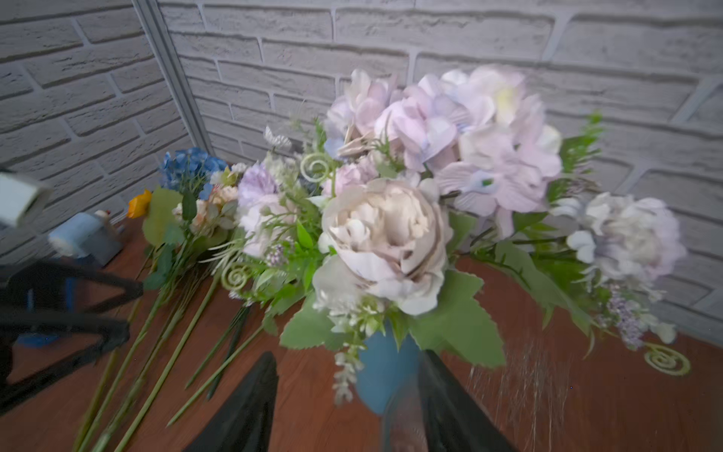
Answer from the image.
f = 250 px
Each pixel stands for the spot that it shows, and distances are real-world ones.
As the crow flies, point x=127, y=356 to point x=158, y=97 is 584 mm.
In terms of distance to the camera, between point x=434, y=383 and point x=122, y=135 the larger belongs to point x=122, y=135.
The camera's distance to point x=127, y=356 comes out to 373 mm.
